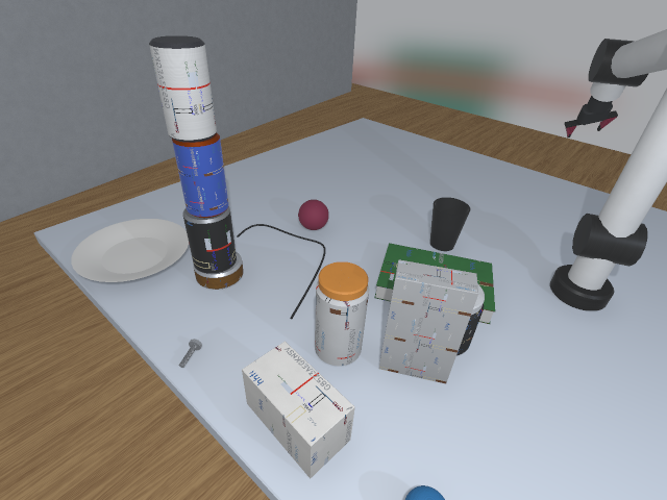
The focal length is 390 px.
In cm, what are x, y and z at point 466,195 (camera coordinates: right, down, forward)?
(34.8, -14.3, 102.2)

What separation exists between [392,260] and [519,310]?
0.237 m

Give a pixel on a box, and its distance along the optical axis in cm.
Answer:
(427,320), 49.2 cm

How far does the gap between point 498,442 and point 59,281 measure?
7.431ft

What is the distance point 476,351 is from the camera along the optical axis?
0.604 meters

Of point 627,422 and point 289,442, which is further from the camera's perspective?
point 627,422

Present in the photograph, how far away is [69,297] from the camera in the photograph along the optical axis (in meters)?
1.957

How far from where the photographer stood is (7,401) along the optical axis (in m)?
1.497

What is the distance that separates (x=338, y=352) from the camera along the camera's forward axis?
0.546 meters

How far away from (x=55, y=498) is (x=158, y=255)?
1.070 meters

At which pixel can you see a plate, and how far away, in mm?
[129, 250], 763 mm

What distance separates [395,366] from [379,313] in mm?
121

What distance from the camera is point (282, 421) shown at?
1.426 feet

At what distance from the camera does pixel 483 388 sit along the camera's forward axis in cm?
55.2

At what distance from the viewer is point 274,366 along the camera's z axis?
477 millimetres

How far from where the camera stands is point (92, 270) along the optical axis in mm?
698

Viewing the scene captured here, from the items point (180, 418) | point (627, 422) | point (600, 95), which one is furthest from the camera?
point (180, 418)

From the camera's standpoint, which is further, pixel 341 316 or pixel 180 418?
pixel 180 418

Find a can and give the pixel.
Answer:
[211, 242]

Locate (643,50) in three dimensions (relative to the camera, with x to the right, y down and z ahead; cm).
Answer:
(47.2, -30.4, 59.4)
